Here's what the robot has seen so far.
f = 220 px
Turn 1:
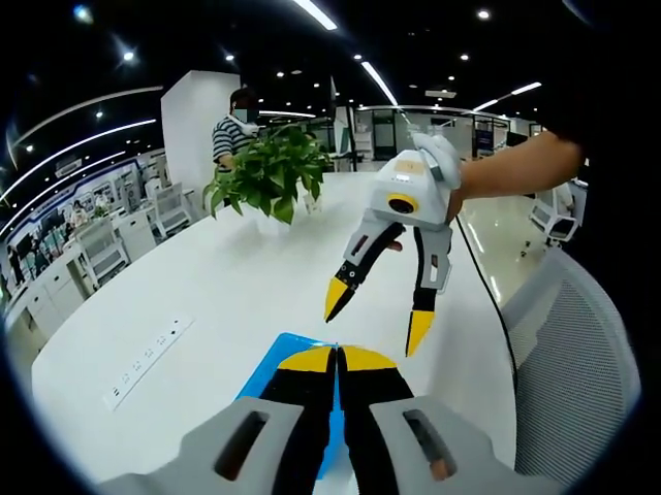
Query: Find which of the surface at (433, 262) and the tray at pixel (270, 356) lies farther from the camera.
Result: the tray at pixel (270, 356)
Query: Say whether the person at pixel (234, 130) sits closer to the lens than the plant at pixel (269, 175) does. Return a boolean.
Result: false
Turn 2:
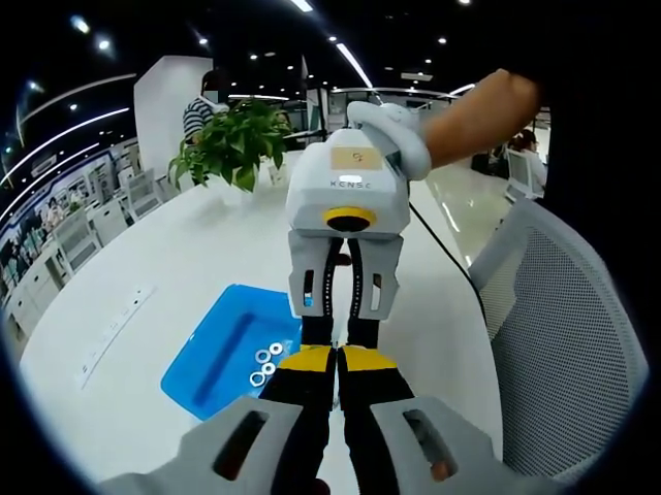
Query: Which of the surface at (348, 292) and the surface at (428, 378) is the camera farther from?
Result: the surface at (348, 292)
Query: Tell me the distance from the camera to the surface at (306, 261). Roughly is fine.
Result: 0.16 m
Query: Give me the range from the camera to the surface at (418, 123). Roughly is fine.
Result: 0.10 m
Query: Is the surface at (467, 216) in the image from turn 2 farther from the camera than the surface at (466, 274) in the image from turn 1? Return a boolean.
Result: true
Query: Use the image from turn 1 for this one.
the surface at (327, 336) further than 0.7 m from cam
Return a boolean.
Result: false
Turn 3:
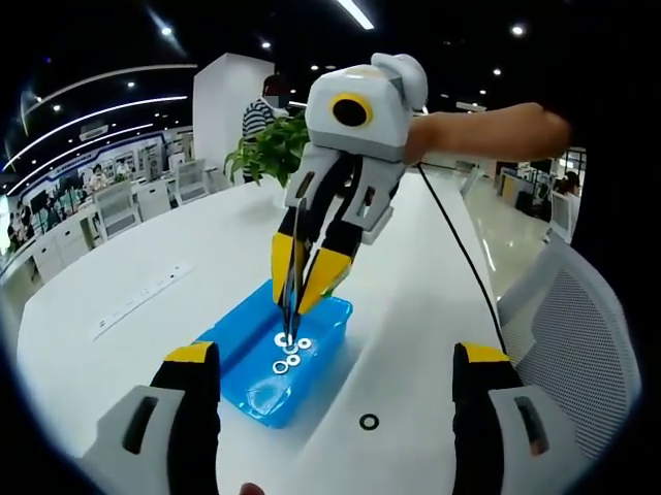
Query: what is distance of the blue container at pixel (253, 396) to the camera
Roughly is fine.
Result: 0.18 m
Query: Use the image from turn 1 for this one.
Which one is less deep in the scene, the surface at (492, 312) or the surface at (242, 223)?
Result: the surface at (492, 312)
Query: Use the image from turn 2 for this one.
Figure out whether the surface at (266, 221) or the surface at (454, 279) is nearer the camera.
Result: the surface at (454, 279)
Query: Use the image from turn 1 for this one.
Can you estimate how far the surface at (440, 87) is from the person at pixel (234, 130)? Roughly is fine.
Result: 5.14 m
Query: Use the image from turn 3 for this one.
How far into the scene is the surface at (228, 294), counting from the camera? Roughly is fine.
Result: 0.33 m
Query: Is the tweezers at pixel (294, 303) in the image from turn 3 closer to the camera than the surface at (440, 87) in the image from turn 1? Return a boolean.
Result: true
